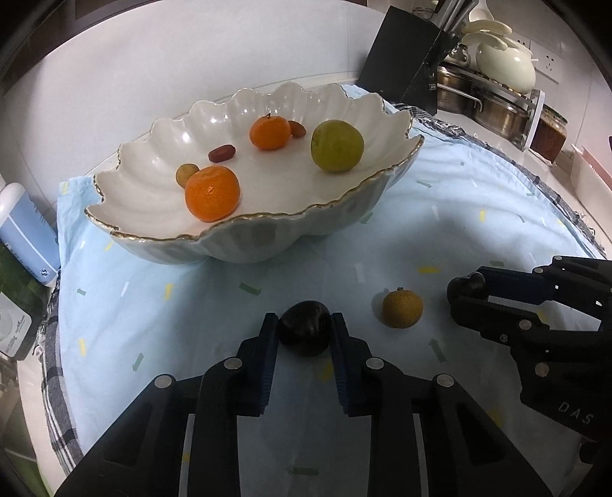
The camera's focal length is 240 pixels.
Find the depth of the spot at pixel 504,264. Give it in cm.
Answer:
14.0
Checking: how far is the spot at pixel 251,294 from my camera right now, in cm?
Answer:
14.2
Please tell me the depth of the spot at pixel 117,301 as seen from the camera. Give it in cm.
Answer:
14.0
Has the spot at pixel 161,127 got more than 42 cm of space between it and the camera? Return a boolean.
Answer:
false
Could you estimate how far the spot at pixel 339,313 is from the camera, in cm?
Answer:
11.7
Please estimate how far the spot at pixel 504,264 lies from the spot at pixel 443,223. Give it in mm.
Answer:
66
